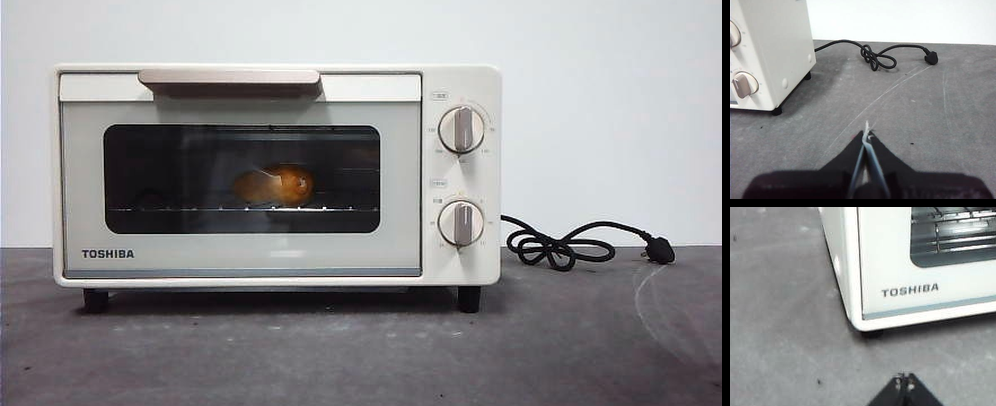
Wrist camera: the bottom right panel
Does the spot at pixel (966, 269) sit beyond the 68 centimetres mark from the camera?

no

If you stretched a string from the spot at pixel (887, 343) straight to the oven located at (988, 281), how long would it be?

9.1 centimetres

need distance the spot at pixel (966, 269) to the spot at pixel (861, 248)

7.7 centimetres

